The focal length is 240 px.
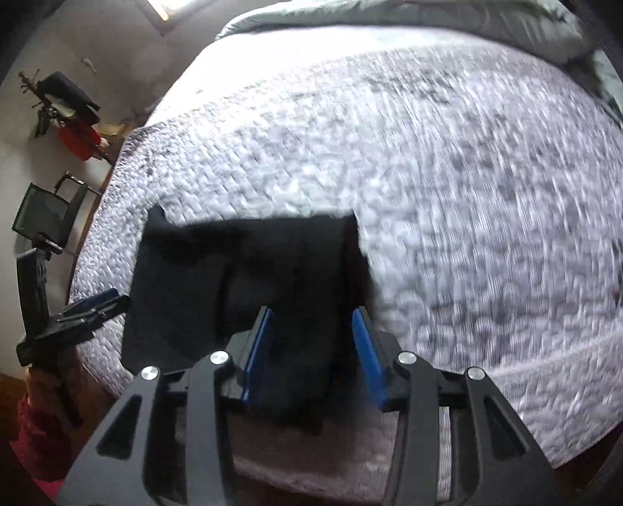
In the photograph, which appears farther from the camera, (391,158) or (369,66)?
(369,66)

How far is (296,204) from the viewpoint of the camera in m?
0.267

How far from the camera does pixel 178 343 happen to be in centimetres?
21.3

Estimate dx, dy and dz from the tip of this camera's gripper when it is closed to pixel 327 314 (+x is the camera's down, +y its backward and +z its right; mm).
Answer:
(4, -34, 9)

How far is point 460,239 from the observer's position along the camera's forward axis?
0.192 meters

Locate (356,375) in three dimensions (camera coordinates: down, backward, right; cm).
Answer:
(10.2, -18.4, 3.7)

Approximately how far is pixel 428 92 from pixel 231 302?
1.296 ft

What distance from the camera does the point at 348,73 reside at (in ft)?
1.203

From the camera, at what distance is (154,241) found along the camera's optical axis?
0.268 metres

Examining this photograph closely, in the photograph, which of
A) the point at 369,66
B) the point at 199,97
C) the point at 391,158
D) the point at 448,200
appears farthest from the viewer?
the point at 199,97

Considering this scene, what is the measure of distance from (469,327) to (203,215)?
1.155 feet

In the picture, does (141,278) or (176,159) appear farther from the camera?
(176,159)

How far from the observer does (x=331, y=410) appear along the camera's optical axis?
181mm

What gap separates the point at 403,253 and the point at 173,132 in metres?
0.646

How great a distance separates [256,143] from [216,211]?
126 mm

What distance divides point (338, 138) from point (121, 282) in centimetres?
43.5

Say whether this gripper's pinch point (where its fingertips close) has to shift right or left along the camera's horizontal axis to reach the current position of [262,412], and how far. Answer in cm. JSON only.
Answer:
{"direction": "left", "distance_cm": 3.9}

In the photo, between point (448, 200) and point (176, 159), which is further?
point (176, 159)

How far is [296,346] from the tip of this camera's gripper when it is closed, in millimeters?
46

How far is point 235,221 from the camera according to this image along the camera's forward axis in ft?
0.680

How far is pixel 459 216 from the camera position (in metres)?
0.198

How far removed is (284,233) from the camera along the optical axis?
180 mm

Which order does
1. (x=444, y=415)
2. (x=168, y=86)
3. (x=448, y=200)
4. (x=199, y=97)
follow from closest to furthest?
(x=444, y=415), (x=448, y=200), (x=199, y=97), (x=168, y=86)

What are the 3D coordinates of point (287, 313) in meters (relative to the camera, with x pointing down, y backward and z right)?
(0.042, -0.169, -0.019)

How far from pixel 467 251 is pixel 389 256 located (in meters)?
0.076

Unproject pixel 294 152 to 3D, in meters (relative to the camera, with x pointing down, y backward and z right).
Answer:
(-0.139, -0.299, -0.025)

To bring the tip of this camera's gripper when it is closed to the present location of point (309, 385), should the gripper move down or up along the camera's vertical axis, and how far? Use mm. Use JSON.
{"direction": "down", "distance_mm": 55}
